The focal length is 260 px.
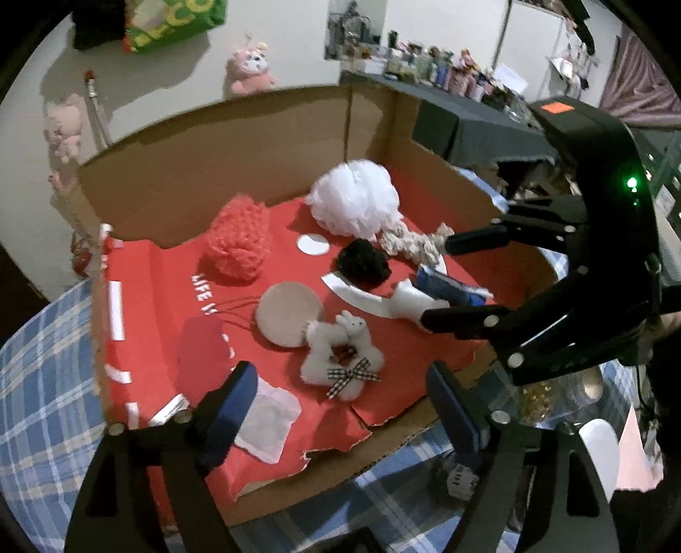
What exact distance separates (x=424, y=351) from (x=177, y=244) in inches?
10.70

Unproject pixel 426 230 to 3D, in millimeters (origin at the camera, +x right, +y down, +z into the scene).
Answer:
(100, -76, 288)

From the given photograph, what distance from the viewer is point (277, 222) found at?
27.2 cm

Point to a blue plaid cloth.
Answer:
(47, 362)

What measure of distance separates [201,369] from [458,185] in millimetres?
294

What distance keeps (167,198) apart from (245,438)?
0.723 feet

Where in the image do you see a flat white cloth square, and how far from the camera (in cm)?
[268,426], 15.3 cm

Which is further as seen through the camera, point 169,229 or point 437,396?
point 169,229

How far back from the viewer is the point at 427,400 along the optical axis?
16.5 cm

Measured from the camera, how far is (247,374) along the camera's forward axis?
4.06 inches

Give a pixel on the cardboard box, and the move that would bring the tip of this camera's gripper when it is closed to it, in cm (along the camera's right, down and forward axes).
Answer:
(238,170), offset (-10.3, -16.0, 9.6)

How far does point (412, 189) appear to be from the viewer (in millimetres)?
302

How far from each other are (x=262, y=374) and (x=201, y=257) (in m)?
0.141

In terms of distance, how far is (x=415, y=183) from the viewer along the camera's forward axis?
29.7 cm

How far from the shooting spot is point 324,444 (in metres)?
0.150

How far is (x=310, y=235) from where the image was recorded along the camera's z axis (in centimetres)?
26.6

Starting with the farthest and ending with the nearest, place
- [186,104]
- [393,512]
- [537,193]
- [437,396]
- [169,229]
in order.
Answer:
[537,193], [186,104], [169,229], [393,512], [437,396]

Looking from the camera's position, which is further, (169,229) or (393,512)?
(169,229)

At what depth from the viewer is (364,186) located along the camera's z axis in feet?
0.757

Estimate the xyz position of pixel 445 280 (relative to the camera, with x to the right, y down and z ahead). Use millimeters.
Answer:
(97, -14, 228)

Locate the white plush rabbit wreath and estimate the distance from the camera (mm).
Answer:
[340, 362], 177 mm
